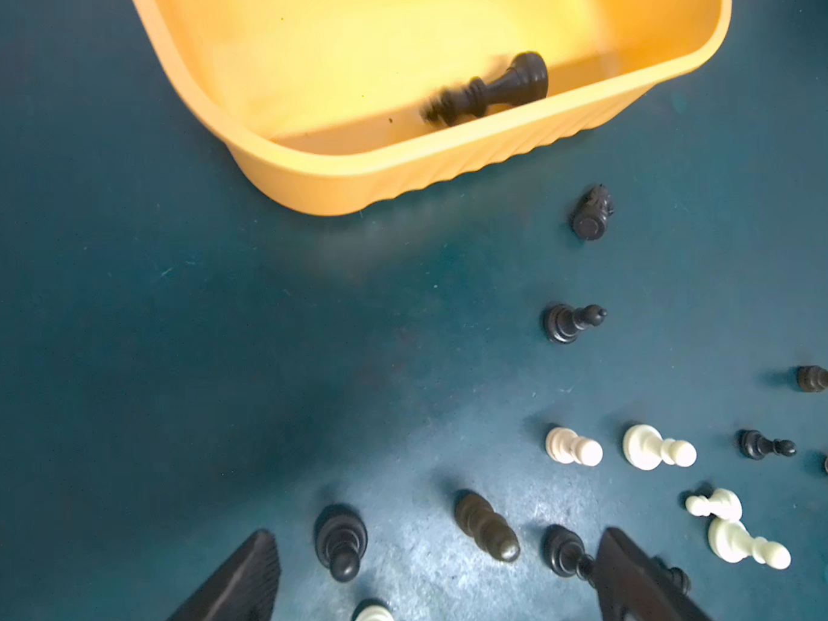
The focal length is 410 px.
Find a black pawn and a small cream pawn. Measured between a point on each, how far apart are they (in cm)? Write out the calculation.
Black pawn: pixel (341, 531), depth ≈ 16.0 cm
Small cream pawn: pixel (570, 448), depth ≈ 18.5 cm
Gap in the image plane ≈ 10.2 cm
Depth gap = 18.5 - 16.0 = 2.5 cm
Total distance = √(gap in the image plane² + depth gap²) = √(10.2² + 2.5²) = 10.5 cm
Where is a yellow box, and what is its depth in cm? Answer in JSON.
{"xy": [304, 66], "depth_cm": 19.0}
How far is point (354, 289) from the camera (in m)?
0.184
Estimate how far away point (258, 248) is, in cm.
17.6
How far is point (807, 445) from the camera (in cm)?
24.2
